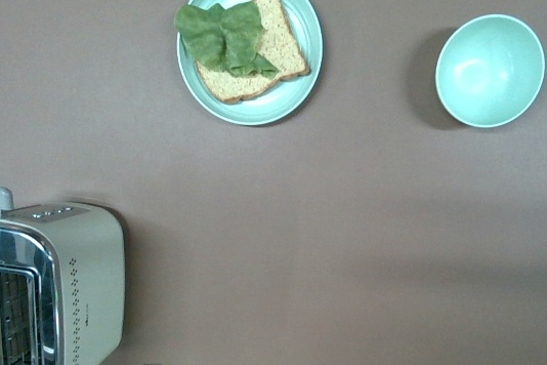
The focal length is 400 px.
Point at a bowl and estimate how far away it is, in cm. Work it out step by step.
Location: (492, 62)
Edge pixels: (490, 14), (490, 126)
Size in pixels = 126 - 14 = 112 px
Actual size ≈ 13.6 cm
Depth = focal length × actual size / size in pixels = 400 × 13.6 / 112 = 48.6 cm
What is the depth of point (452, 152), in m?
0.576
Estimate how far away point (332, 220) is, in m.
0.606
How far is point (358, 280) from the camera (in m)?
0.624
